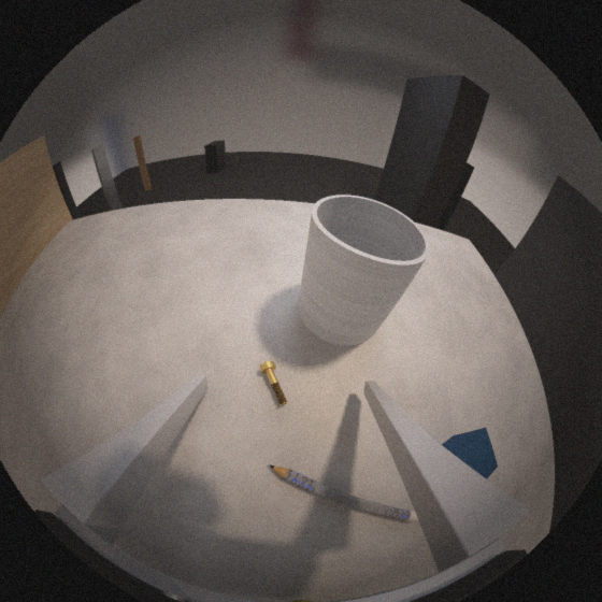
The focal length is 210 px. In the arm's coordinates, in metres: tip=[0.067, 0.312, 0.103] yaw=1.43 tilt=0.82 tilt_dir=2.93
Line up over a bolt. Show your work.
Bolt: pixel (268, 370)
Where the gripper would land, going straight down: (283, 391)
Gap right in the picture ≈ -0.012 m
Gap up in the picture ≈ 0.012 m
Picture right, in the arm's axes = (cos(yaw), sin(yaw)) = (cos(1.43), sin(1.43)) = (0.140, 0.990)
Picture up, in the arm's axes = (-sin(yaw), cos(yaw)) = (-0.990, 0.140)
Move = gap right × picture right + gap up × picture up = -0.012 × (0.140, 0.990) + 0.012 × (-0.990, 0.140) = (-0.014, -0.010) m
New position = tip + move = (0.067, 0.312) + (-0.014, -0.010) = (0.053, 0.302) m
Length of the move = √((-0.014)² + (-0.010)²) = 0.017 m
Already lined up (within 0.02 m)? 0.017 < 0.02, so yes
